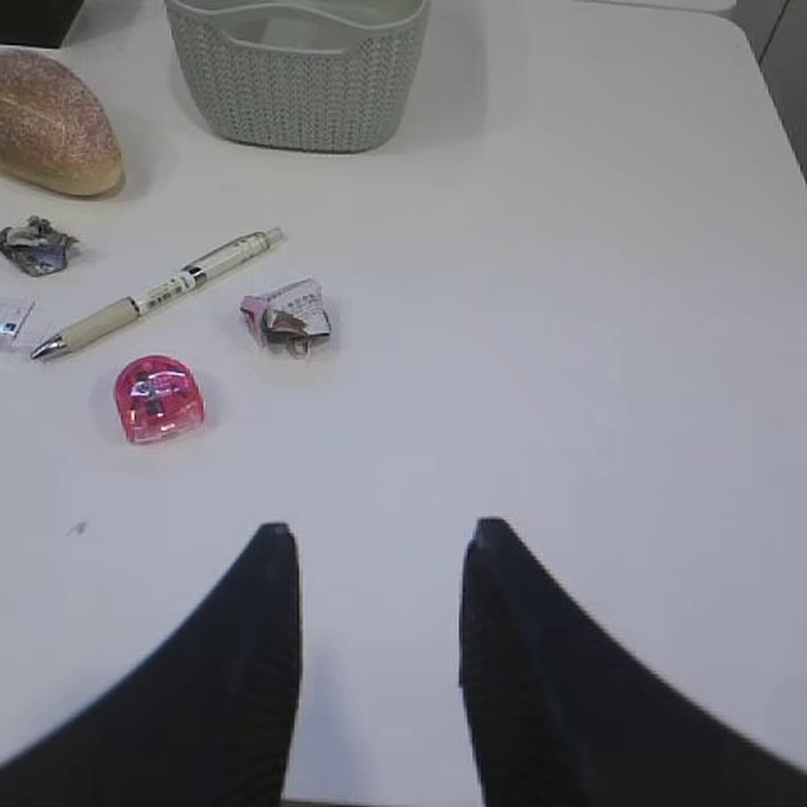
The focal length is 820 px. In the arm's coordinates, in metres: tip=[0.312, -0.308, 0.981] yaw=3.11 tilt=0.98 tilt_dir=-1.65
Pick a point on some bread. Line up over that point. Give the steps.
Bread: pixel (24, 113)
Where the gripper would land: (328, 754)
Gap right in the image ≈ -0.169 m
Gap up in the image ≈ 0.312 m
Image right, in the arm's axes = (cos(yaw), sin(yaw)) = (cos(3.11), sin(3.11)) = (-1.000, 0.032)
Image up, in the arm's axes = (-sin(yaw), cos(yaw)) = (-0.032, -1.000)
Move = gap right * image right + gap up * image up = -0.169 * (-1.000, 0.032) + 0.312 * (-0.032, -1.000) = (0.159, -0.317) m
Goal = tip + move = (0.312, -0.308) + (0.159, -0.317) = (0.471, -0.625) m
Length of the move = sqrt(0.159^2 + (-0.317)^2) = 0.355 m
Lined up to begin with (within 0.02 m)? 0.355 >= 0.02, so no
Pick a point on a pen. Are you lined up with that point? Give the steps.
Pen: pixel (118, 315)
Where the gripper would land: (328, 754)
Gap right in the image ≈ -0.110 m
Gap up in the image ≈ 0.205 m
Image right, in the arm's axes = (cos(yaw), sin(yaw)) = (cos(3.11), sin(3.11)) = (-1.000, 0.032)
Image up, in the arm's axes = (-sin(yaw), cos(yaw)) = (-0.032, -1.000)
Move = gap right * image right + gap up * image up = -0.110 * (-1.000, 0.032) + 0.205 * (-0.032, -1.000) = (0.103, -0.209) m
Goal = tip + move = (0.312, -0.308) + (0.103, -0.209) = (0.415, -0.517) m
Length of the move = sqrt(0.103^2 + (-0.209)^2) = 0.233 m
Lined up (within 0.02 m)? 0.233 >= 0.02, so no
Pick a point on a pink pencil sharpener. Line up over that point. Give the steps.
Pink pencil sharpener: pixel (158, 399)
Where the gripper would land: (328, 754)
Gap right in the image ≈ -0.081 m
Gap up in the image ≈ 0.148 m
Image right, in the arm's axes = (cos(yaw), sin(yaw)) = (cos(3.11), sin(3.11)) = (-1.000, 0.032)
Image up, in the arm's axes = (-sin(yaw), cos(yaw)) = (-0.032, -1.000)
Move = gap right * image right + gap up * image up = -0.081 * (-1.000, 0.032) + 0.148 * (-0.032, -1.000) = (0.076, -0.151) m
Goal = tip + move = (0.312, -0.308) + (0.076, -0.151) = (0.388, -0.459) m
Length of the move = sqrt(0.076^2 + (-0.151)^2) = 0.169 m
Lined up to begin with (within 0.02 m)? 0.169 >= 0.02, so no
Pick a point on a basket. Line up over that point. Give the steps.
Basket: pixel (293, 74)
Where the gripper would land: (328, 754)
Gap right in the image ≈ -0.028 m
Gap up in the image ≈ 0.347 m
Image right, in the arm's axes = (cos(yaw), sin(yaw)) = (cos(3.11), sin(3.11)) = (-1.000, 0.032)
Image up, in the arm's axes = (-sin(yaw), cos(yaw)) = (-0.032, -1.000)
Move = gap right * image right + gap up * image up = -0.028 * (-1.000, 0.032) + 0.347 * (-0.032, -1.000) = (0.017, -0.348) m
Goal = tip + move = (0.312, -0.308) + (0.017, -0.348) = (0.329, -0.656) m
Length of the move = sqrt(0.017^2 + (-0.348)^2) = 0.348 m
Lined up to begin with (within 0.02 m)? 0.348 >= 0.02, so no
